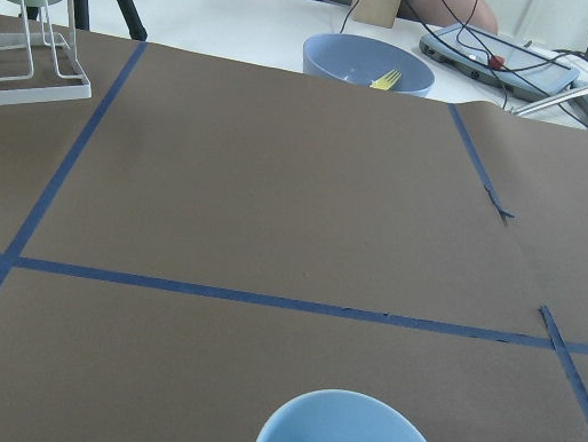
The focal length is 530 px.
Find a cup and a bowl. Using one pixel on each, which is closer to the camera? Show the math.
Cup: at (347, 429), depth ~ 23.5 cm
Bowl: at (347, 57), depth ~ 82.7 cm
Depths: 23.5 < 82.7
Closer: cup
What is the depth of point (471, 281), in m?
0.44
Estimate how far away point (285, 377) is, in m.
0.33
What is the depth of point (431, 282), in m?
0.42
